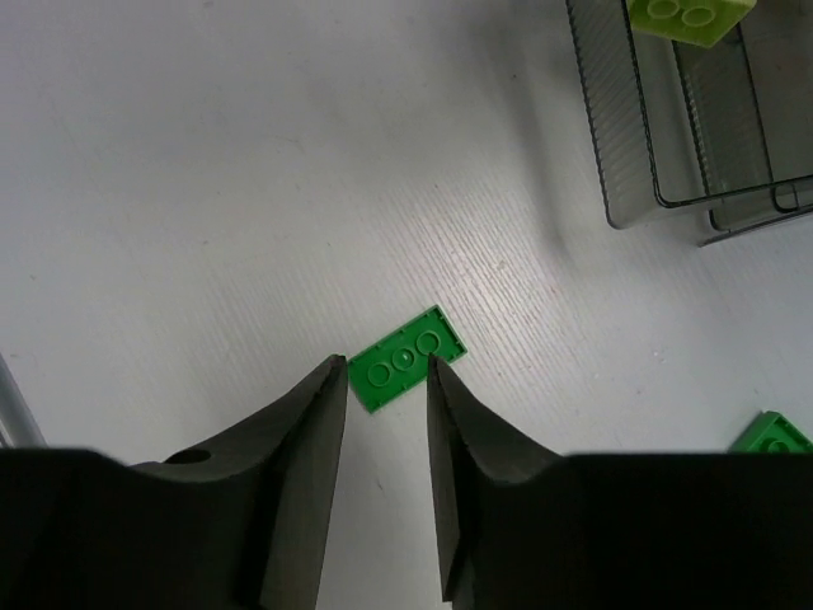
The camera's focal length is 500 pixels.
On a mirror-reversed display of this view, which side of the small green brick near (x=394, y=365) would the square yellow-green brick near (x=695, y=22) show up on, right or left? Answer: left
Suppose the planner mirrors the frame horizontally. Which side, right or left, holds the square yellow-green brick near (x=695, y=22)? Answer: left
